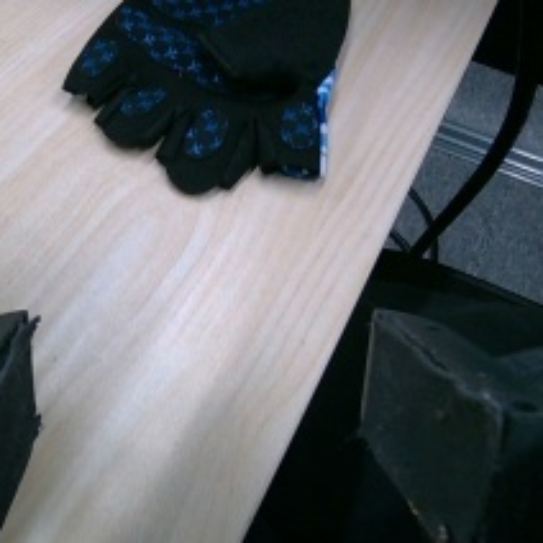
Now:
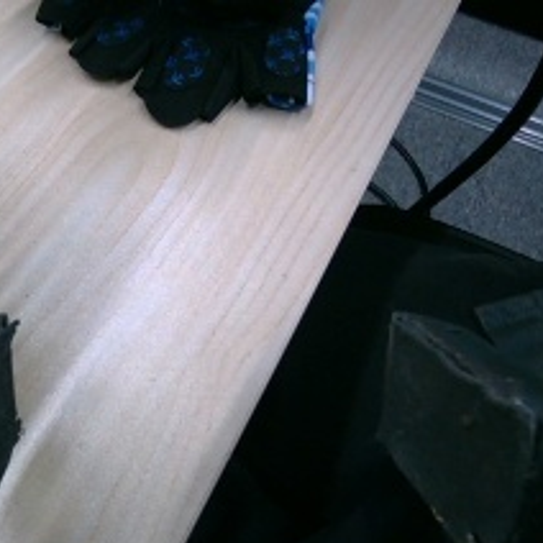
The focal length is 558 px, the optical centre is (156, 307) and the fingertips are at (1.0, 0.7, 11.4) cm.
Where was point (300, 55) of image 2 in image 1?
[314, 129]
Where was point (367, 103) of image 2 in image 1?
[378, 170]
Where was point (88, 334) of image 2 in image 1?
[114, 398]
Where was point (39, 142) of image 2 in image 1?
[66, 208]
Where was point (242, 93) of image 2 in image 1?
[258, 162]
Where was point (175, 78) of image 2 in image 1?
[195, 147]
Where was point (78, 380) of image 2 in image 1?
[105, 443]
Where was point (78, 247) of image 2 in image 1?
[103, 312]
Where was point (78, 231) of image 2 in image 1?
[103, 296]
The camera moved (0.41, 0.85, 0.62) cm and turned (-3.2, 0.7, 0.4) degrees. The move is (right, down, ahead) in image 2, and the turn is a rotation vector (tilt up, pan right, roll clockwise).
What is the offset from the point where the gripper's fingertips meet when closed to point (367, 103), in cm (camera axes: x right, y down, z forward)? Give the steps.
Same point in image 1: (378, 170)
Lens distortion: small
Without the rotation = (378, 170) rotated by (3.2, -0.7, -0.4) degrees = (372, 136)
Parallax in y = 136 - 103 = 33 px
Pixels from centre = 136 - 307 = -171 px
Depth = (focal length * move down - pixels from centre * move ahead) / parallax = (558 * 0.85 - (-171) * 0.62) / 33 = (474.3 - (-106.02)) / 33 = 580.32 / 33 = 17.6 cm
Right of the camera = (x - centre x) * depth / focal length = (367 - 156) * 17.6 / 558 = 6.7 cm
Down from the camera = (y - centre y) * depth / focal length = (103 - 307) * 17.6 / 558 = -6.4 cm
Offset = (right, down, depth) - fingertips = (6.7, -6.4, 17.6) - (1.0, 0.7, 11.4) = (5.7, -7.1, 6.2) cm
Between the fingers? no
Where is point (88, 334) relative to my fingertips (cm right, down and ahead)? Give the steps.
Same point in image 1: (114, 398)
Lens distortion: small
Without the rotation = (114, 398) rotated by (3.2, -0.7, -0.4) degrees = (108, 367)
Parallax in y = 367 - 334 = 33 px
Pixels from centre = 367 - 307 = 60 px
Depth = (focal length * move down - pixels from centre * move ahead) / parallax = (558 * 0.85 - 60 * 0.62) / 33 = (474.3 - 37.2) / 33 = 437.1 / 33 = 13.2 cm
Right of the camera = (x - centre x) * depth / focal length = (88 - 156) * 13.2 / 558 = -1.6 cm
Down from the camera = (y - centre y) * depth / focal length = (334 - 307) * 13.2 / 558 = 0.6 cm
Offset = (right, down, depth) - fingertips = (-1.6, 0.6, 13.2) - (1.0, 0.7, 11.4) = (-2.6, -0.1, 1.8) cm
Between the fingers? no
